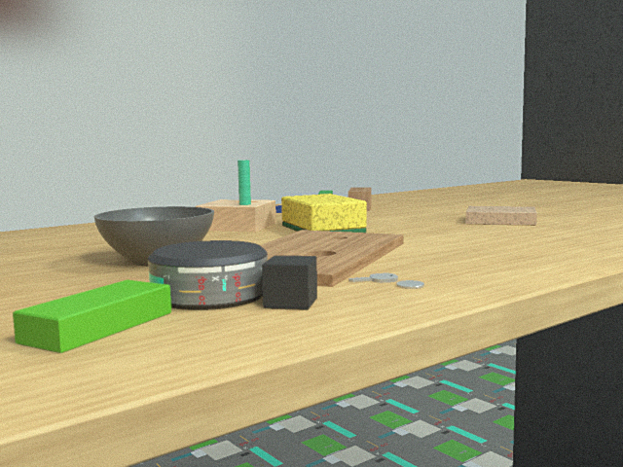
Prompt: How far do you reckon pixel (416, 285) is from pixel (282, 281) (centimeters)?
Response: 11.3 centimeters

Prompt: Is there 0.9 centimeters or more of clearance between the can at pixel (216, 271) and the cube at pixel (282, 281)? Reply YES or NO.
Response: NO

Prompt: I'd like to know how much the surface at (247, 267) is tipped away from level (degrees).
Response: 89°

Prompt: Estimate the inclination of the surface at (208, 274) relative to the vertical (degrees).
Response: 0°

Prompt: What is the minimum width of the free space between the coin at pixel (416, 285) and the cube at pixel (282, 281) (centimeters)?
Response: 6.8 centimeters

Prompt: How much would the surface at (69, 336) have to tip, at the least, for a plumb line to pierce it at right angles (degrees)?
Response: 90°

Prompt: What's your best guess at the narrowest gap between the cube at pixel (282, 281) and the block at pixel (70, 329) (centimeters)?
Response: 6.1 centimeters

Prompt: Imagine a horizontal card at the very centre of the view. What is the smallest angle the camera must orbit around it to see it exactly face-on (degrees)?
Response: 81°

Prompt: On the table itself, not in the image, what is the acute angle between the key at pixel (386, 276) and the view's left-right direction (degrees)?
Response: 11°

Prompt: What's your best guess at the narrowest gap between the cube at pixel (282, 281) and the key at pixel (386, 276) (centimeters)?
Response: 5.7 centimeters

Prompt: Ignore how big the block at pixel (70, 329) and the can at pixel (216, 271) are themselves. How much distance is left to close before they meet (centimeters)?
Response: 0.7 centimeters

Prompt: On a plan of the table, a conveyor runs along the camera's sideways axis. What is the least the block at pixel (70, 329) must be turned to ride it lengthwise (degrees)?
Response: 61°

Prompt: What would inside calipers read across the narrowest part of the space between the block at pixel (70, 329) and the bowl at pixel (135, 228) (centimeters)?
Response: 11.2 centimeters

